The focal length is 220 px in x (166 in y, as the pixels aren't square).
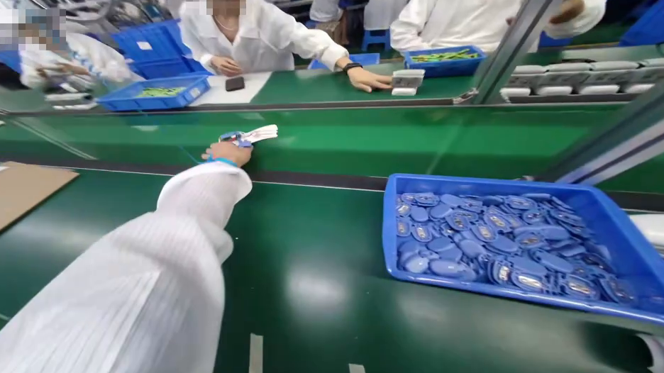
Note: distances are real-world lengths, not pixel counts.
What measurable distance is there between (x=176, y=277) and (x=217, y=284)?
0.157ft

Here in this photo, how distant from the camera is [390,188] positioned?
0.335 metres

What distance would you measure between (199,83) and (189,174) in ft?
2.555

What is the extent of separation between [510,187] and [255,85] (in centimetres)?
88.9

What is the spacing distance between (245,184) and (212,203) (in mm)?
87

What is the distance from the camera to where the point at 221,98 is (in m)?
0.705

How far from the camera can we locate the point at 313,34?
0.661 meters

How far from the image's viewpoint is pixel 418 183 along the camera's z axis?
1.241 feet

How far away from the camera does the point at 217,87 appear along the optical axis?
793 mm

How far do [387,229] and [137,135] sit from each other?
60.57 inches

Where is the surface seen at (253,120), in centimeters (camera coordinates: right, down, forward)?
(-41.7, -46.5, 109.1)

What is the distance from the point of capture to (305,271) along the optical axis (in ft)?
1.748

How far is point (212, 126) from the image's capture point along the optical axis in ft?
3.611

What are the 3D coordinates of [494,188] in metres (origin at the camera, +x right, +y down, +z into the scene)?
(0.233, 0.000, 0.356)

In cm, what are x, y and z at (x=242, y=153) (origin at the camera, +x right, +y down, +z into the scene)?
(-18.0, -8.9, 41.9)

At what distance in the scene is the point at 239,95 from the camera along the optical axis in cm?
71.8

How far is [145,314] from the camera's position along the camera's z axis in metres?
0.131
